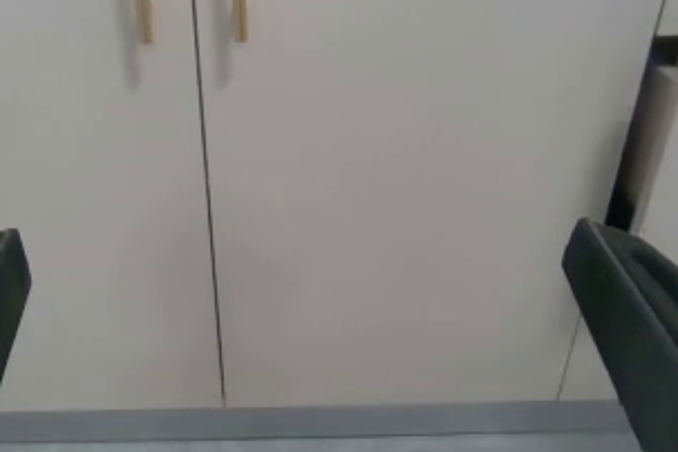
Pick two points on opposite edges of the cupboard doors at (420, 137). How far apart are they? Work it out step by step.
Actual size ≈ 39.7 cm
Endpoints: (206, 137), (620, 137)
Size in the image = 620 - 206 = 414 px
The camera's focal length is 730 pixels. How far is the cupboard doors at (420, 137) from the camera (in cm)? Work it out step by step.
Distance from the camera = focal length · actual size / size in the image = 730 · 39.7 / 414 = 70.0 cm
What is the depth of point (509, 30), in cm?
62.9
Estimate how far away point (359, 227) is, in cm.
74.7
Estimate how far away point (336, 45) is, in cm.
63.6
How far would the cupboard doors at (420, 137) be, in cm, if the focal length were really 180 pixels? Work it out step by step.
Distance from the camera = focal length · actual size / size in the image = 180 · 39.7 / 414 = 17.3 cm
